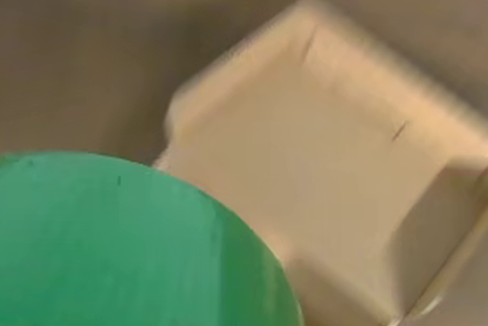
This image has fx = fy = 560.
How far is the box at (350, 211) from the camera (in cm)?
45.1
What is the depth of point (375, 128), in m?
0.470
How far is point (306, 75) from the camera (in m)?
0.482
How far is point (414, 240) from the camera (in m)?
0.454
